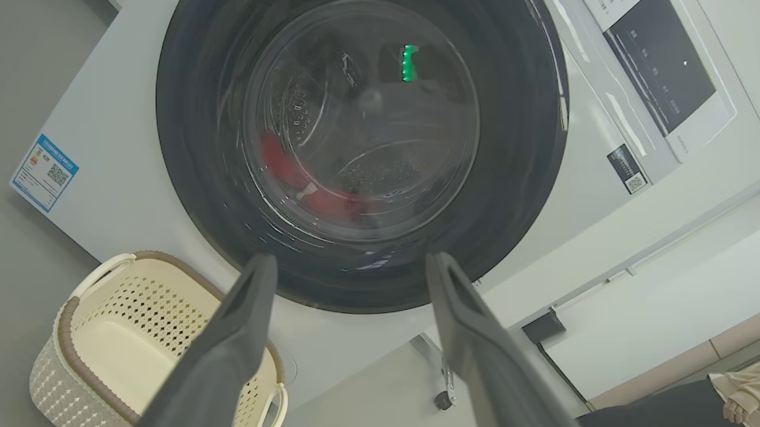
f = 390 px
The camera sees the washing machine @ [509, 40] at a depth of 36.2 centimeters.
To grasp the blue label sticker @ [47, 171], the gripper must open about 5.8 centimeters.
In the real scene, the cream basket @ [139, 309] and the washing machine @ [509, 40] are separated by 55.4 centimeters, point to point.
